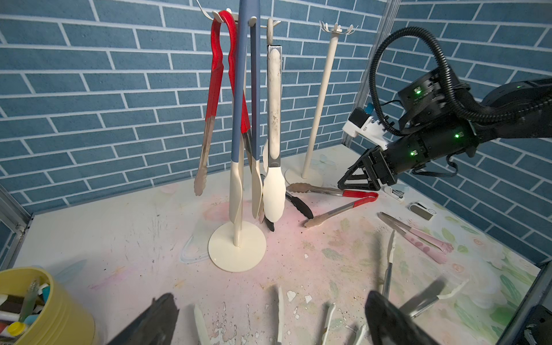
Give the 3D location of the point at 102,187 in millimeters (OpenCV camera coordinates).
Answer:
(-494, 6, 569)

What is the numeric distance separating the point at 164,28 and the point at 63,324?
1.787 ft

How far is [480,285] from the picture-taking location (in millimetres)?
458

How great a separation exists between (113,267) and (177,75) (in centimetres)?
45.3

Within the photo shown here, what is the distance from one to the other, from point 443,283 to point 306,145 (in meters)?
0.64

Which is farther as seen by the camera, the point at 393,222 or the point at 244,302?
the point at 393,222

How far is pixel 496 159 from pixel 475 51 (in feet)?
1.00

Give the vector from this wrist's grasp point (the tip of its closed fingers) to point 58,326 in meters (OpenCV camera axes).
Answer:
(-0.254, 0.108, 0.134)

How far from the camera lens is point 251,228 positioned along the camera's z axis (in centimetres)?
50.6

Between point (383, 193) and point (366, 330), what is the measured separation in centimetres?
45.2

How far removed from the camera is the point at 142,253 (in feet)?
1.42

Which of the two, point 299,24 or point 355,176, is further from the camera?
point 299,24

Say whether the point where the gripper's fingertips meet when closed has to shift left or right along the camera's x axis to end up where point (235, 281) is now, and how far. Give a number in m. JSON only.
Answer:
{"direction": "left", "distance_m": 0.072}

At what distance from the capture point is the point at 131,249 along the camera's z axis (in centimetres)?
43.8

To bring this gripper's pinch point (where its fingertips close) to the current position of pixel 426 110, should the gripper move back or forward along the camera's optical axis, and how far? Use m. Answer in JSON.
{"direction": "forward", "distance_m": 0.193}

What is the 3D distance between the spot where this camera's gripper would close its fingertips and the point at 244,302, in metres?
0.33

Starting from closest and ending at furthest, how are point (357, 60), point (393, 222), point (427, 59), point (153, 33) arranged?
point (153, 33) < point (393, 222) < point (427, 59) < point (357, 60)

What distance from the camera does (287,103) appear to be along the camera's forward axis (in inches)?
28.62

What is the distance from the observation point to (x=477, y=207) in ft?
2.12

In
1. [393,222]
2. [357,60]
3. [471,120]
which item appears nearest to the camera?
[471,120]

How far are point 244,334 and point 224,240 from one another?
0.19 meters

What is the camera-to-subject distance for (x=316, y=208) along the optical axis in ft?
1.94

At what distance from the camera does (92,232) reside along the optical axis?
46.2cm

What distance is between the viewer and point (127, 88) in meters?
0.47

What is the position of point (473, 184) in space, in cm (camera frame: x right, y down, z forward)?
(67.6, -0.3, 64.0)

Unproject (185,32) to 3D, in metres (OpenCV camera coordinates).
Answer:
(-0.206, -0.349, 0.471)

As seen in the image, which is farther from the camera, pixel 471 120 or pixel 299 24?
pixel 299 24
